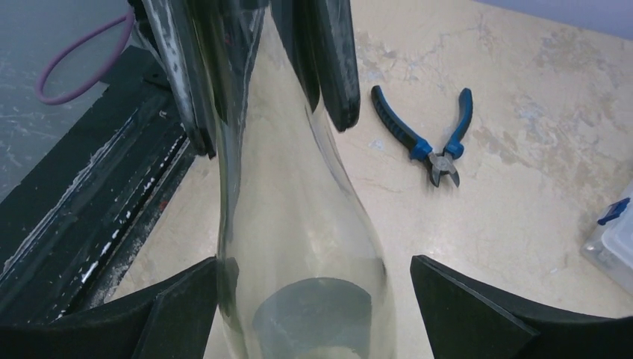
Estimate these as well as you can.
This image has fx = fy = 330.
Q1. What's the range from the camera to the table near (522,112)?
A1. It's 410 mm away.

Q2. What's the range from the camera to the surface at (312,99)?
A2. It's 95 mm away.

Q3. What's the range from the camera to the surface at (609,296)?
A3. It's 302 mm away.

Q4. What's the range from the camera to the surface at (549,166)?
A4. It's 371 mm away.

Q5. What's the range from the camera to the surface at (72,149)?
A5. It's 328 mm away.

